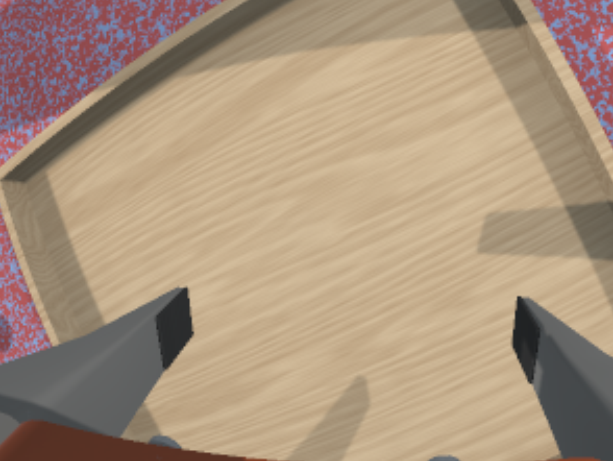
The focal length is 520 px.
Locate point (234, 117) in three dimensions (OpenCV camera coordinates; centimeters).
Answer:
(-3.2, -4.9, 22.2)

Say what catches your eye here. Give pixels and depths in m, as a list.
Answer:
- tray (351, 209): 0.210 m

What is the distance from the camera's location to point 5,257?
10.68 inches

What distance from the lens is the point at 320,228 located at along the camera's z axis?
0.704ft

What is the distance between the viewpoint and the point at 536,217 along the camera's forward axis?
190mm

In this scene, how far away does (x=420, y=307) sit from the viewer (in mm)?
205

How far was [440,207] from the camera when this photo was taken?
200mm

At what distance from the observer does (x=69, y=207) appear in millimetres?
251

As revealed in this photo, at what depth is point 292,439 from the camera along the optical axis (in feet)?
0.739

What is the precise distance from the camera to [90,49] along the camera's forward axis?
0.246m
